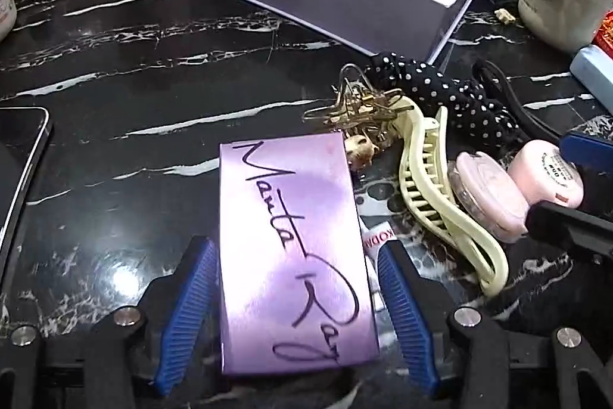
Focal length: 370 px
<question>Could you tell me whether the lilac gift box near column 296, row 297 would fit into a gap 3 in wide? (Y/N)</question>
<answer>Y</answer>
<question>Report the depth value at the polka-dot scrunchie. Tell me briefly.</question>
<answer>The range from the camera to the polka-dot scrunchie is 7.5 in.</answer>
